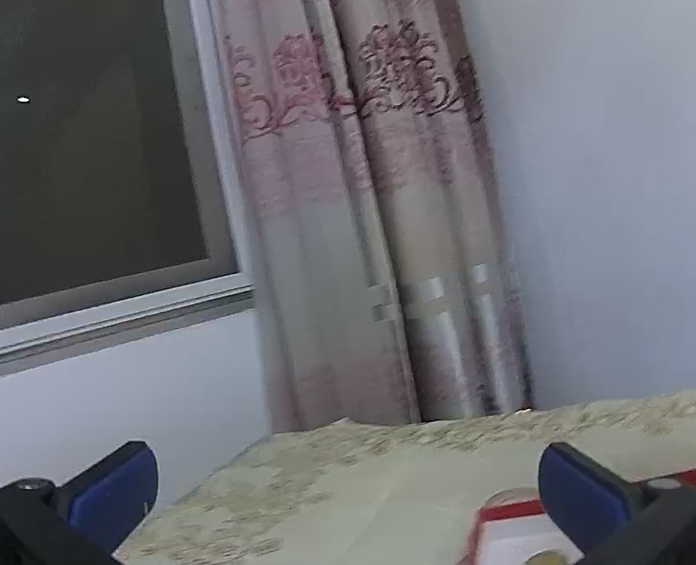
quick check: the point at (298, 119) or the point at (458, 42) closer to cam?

the point at (298, 119)

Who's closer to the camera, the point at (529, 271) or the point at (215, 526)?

the point at (215, 526)

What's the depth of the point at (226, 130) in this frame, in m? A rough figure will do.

1.2 meters

